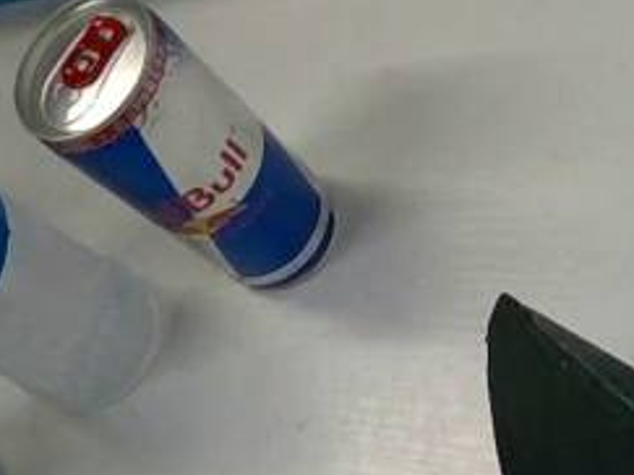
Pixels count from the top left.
Prompt: The can at (118, 97) less wide than 0.02 m? Write 1 for yes and 0 for no.
Response: 0

Prompt: What distance is the can at (118, 97) from the camera at? Roughly is fine.
Response: 0.30 m

